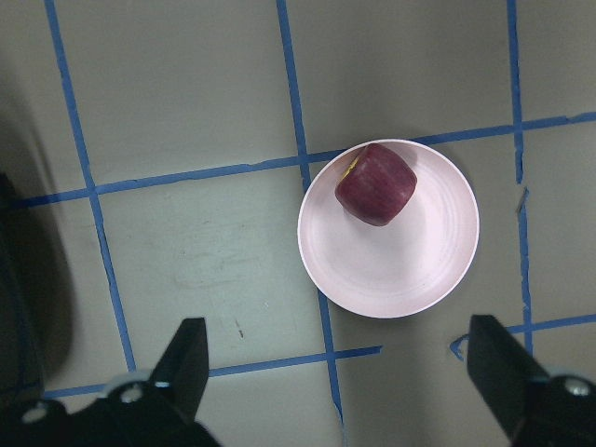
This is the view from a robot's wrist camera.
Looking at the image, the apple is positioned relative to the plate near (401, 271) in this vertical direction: up.
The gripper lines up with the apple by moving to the right.
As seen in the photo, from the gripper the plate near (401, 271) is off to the right.
